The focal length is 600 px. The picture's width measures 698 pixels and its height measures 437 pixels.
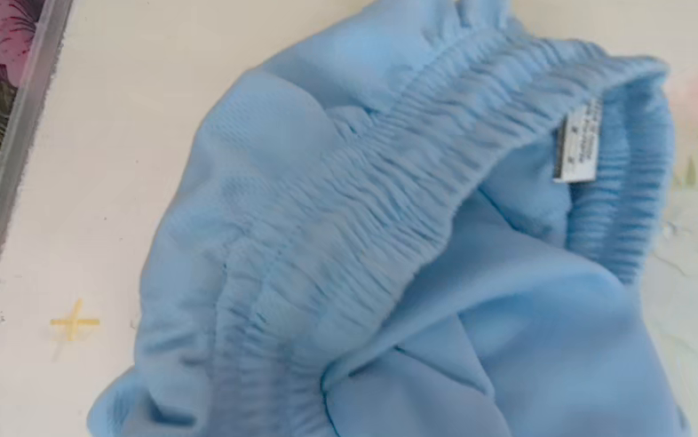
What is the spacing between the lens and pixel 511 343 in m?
0.172

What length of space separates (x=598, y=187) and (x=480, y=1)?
6.7cm

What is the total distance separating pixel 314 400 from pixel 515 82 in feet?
0.328

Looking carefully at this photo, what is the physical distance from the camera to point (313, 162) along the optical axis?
0.565 feet

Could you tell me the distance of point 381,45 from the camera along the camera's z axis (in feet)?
0.613

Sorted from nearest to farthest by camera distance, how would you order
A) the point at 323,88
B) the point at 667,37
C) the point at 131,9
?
1. the point at 323,88
2. the point at 667,37
3. the point at 131,9

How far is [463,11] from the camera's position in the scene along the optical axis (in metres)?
0.197

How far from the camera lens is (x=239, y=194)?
0.552ft

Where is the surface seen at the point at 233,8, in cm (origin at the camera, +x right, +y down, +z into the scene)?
(-5.6, -9.3, 30.4)

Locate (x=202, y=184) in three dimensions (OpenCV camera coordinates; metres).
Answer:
(-0.041, -0.008, 0.171)

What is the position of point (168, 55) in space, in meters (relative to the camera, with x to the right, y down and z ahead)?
(-0.088, -0.072, 0.302)

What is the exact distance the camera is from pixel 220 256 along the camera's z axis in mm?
164

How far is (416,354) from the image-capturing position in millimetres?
161

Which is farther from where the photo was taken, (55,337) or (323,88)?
(55,337)

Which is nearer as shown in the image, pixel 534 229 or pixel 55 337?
pixel 534 229

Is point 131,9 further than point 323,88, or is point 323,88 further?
point 131,9

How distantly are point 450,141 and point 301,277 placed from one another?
0.179 ft

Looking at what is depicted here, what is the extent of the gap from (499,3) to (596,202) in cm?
6.7

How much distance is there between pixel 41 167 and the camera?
0.294 m

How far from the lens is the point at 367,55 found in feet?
0.612

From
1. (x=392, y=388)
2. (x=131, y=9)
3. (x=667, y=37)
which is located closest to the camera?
(x=392, y=388)

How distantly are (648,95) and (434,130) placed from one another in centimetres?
7.1

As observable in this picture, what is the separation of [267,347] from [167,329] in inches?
1.13
